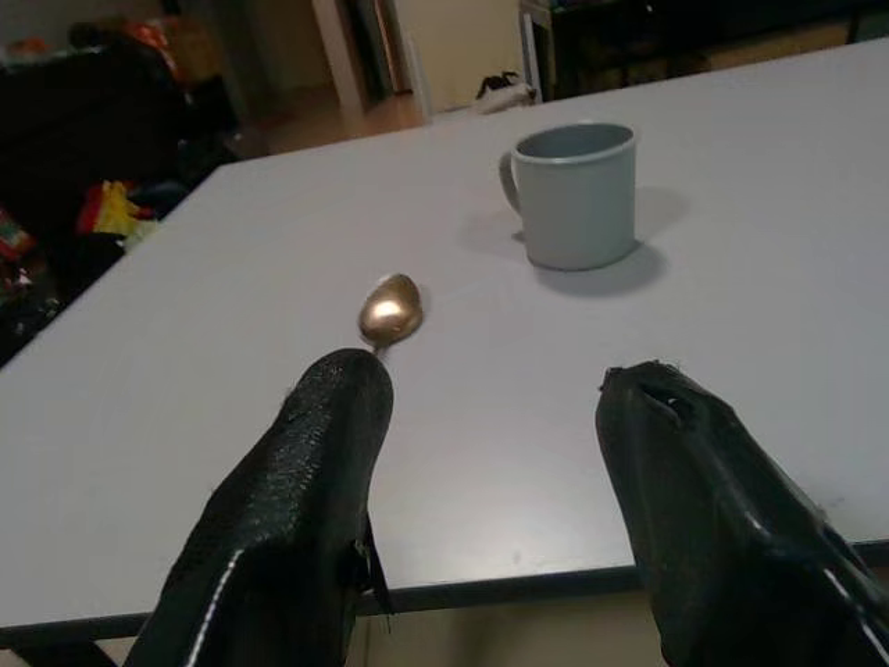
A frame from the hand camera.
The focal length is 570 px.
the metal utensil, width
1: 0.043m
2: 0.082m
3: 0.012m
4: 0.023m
1
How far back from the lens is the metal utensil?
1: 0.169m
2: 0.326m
2
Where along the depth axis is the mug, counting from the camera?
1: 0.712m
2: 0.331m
2
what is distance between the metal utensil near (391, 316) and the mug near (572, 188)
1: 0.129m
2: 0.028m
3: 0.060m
1
